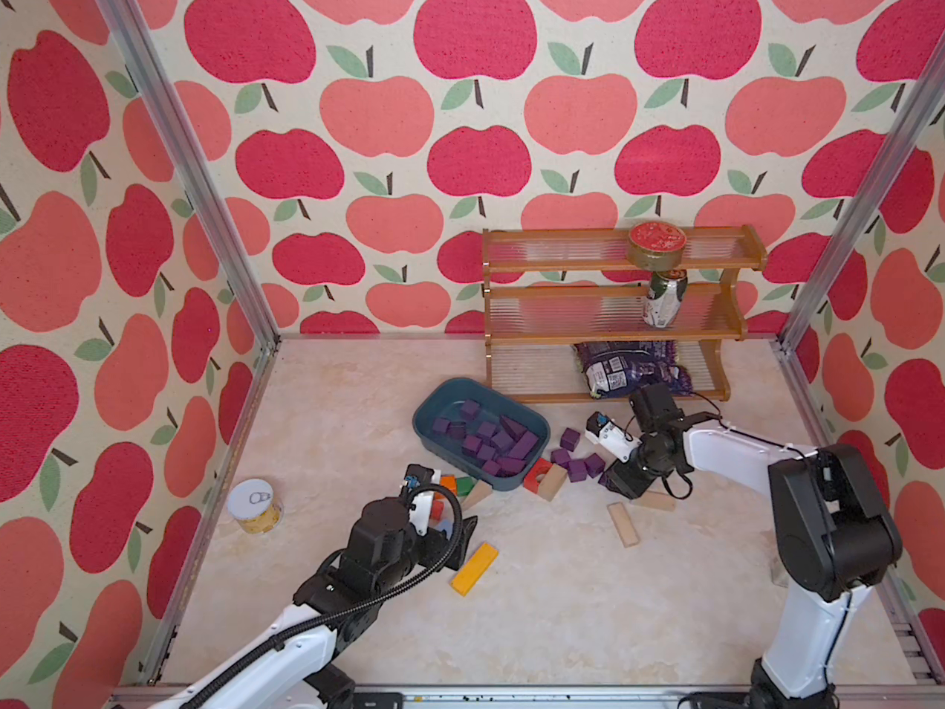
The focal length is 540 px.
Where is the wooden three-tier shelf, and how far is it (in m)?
(570, 313), 1.216 m
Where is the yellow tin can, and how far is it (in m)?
(252, 502), 0.910 m
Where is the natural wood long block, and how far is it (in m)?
(618, 513), 0.949 m
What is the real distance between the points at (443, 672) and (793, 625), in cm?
47.7
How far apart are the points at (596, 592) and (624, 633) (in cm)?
7.2
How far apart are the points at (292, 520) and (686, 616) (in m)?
0.675
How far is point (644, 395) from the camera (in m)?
0.834
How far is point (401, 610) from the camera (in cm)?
86.3
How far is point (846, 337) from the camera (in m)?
1.072
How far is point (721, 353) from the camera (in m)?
1.137
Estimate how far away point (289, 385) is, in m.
1.155
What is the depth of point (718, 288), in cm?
110.1
